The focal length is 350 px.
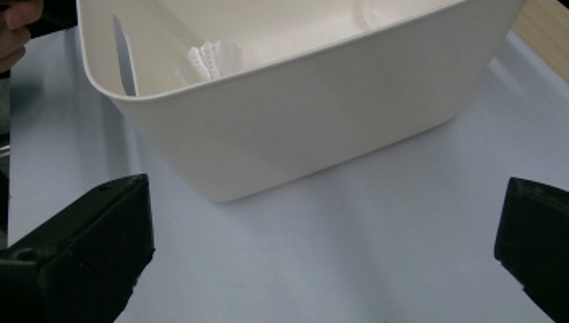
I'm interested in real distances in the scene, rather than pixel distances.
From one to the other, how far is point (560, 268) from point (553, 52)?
395 mm

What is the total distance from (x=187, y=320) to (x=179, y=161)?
118 millimetres

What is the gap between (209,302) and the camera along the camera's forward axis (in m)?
0.26

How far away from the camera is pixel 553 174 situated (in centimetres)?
27.9

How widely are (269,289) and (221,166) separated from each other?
0.321ft

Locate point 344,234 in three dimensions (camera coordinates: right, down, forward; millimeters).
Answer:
(46, 56, 270)

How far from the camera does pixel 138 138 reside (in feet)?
1.09

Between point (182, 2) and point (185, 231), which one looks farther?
point (182, 2)

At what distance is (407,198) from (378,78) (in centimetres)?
11.8

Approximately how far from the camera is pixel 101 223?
0.210 ft

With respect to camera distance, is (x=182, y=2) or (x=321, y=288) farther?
(x=182, y=2)

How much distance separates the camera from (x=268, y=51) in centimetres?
36.0

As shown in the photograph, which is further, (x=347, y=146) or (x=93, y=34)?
(x=347, y=146)

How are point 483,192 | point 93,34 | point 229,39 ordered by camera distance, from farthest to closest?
point 229,39 > point 483,192 > point 93,34

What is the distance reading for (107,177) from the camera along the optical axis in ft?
1.03

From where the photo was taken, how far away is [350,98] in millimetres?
207

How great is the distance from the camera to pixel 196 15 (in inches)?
12.95

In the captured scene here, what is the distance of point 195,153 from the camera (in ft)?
0.68

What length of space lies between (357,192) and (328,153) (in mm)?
47

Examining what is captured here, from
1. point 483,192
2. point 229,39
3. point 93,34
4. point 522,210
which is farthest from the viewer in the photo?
point 229,39

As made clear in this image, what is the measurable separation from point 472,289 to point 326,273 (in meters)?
0.10

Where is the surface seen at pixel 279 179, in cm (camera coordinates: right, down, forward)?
(-0.4, 1.4, 27.2)

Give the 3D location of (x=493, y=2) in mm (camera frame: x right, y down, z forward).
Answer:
(109, -83, 180)
